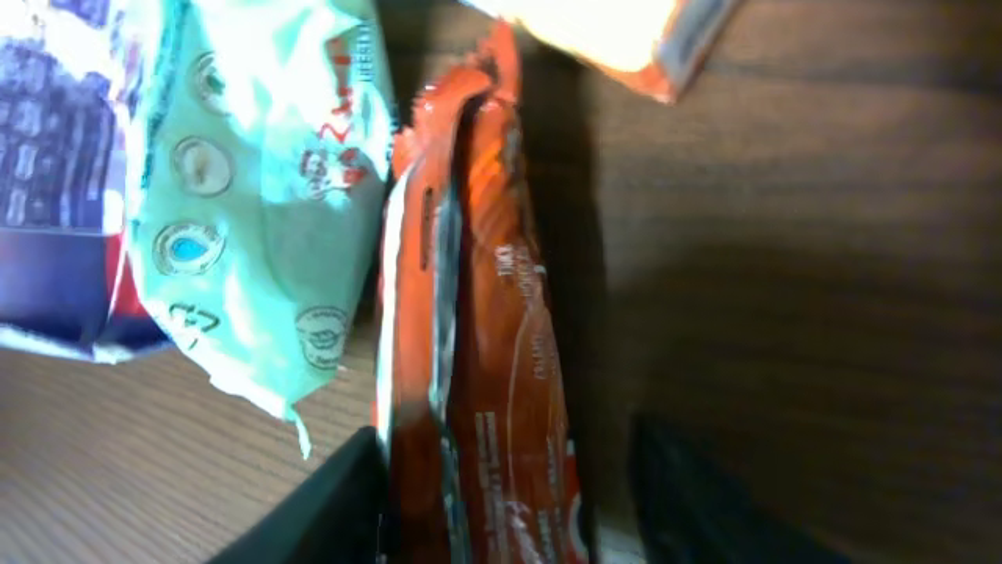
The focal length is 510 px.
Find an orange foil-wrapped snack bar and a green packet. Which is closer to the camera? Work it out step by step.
Orange foil-wrapped snack bar: pixel (472, 412), depth ~ 8.1 cm
Green packet: pixel (255, 195), depth ~ 10.8 cm
Depths: 8.1 < 10.8
Answer: orange foil-wrapped snack bar
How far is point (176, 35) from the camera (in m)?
0.10
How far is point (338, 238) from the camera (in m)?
0.12
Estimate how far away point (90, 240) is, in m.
0.12
